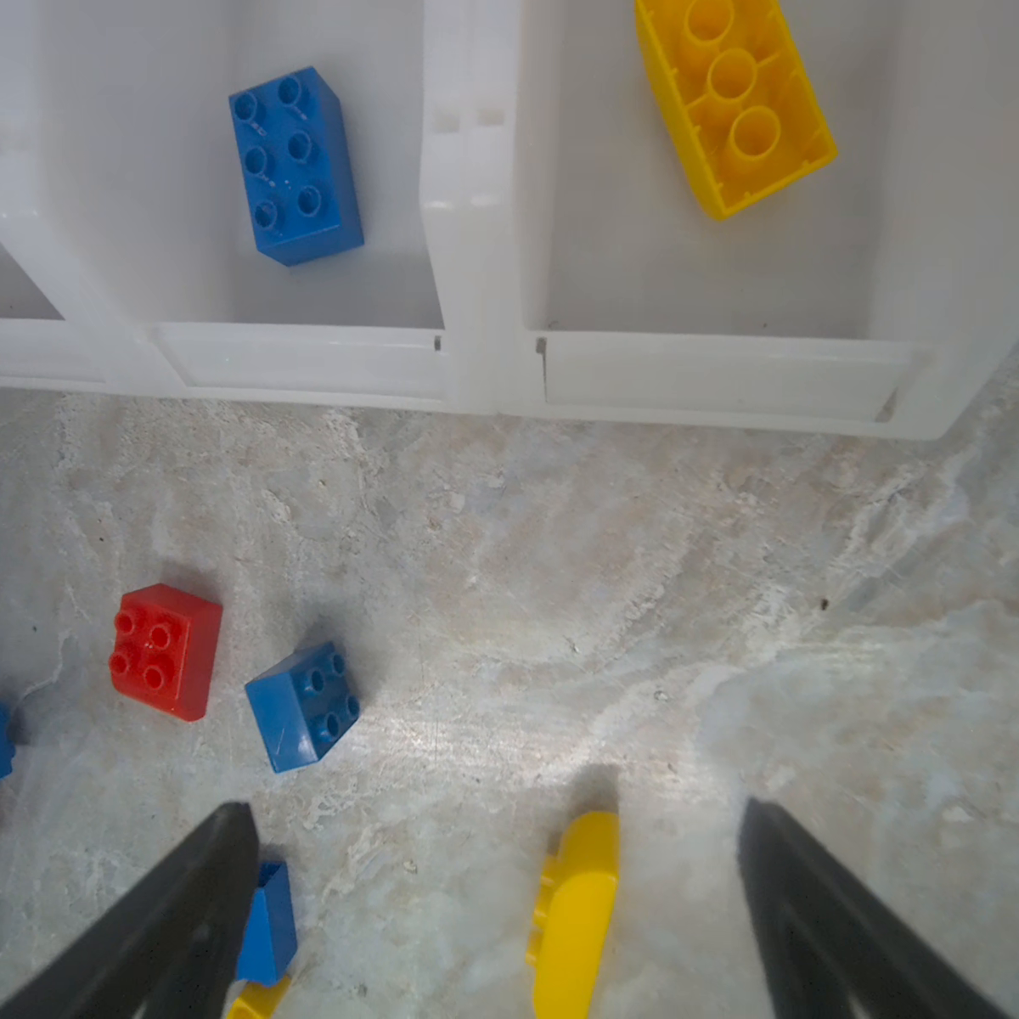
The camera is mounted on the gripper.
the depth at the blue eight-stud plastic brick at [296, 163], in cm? 18 centimetres.
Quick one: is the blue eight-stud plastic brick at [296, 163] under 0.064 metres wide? Yep.
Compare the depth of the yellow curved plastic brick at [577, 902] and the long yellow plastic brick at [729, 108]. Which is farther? The yellow curved plastic brick is the more distant one.
